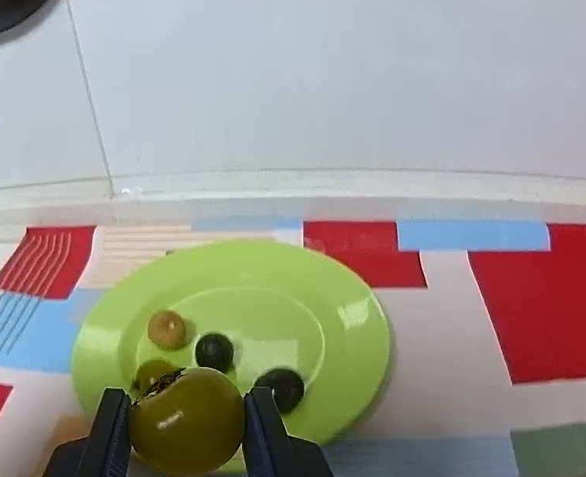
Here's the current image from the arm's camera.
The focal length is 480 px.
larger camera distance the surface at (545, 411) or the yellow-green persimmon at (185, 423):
The surface at (545, 411)
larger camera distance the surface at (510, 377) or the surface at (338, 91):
The surface at (338, 91)
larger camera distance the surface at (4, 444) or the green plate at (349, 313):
The green plate at (349, 313)
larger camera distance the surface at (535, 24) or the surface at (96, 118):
The surface at (96, 118)
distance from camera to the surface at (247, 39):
37.1 cm
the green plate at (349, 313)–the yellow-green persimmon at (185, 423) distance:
24.5 cm
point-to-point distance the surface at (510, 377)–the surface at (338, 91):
26.0 cm
